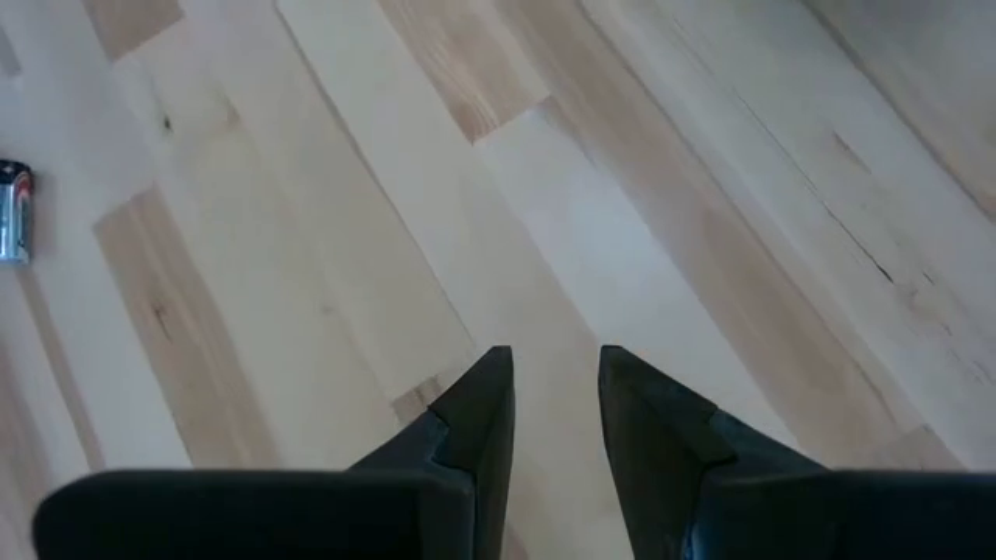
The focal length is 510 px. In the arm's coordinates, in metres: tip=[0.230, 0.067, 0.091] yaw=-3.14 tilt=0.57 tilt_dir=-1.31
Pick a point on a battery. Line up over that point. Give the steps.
Battery: at (16, 171)
Going straight down, the gripper lands at: (570, 378)
Offset right in the picture ≈ -0.264 m
Offset up in the picture ≈ 0.097 m
Picture right, in the arm's axes = (cos(yaw), sin(yaw)) = (cos(-3.14), sin(-3.14)) = (-1.000, -0.002)
Picture up, in the arm's axes = (-sin(yaw), cos(yaw)) = (0.002, -1.000)
Move = offset right * picture right + offset up * picture up = -0.264 * (-1.000, -0.002) + 0.097 * (0.002, -1.000) = (0.264, -0.096) m
Goal = tip + move = (0.230, 0.067) + (0.264, -0.096) = (0.494, -0.029) m
Distance to move = sqrt(0.264^2 + (-0.096)^2) = 0.281 m
Already lined up (within 0.02 m)? 0.281 >= 0.02, so no
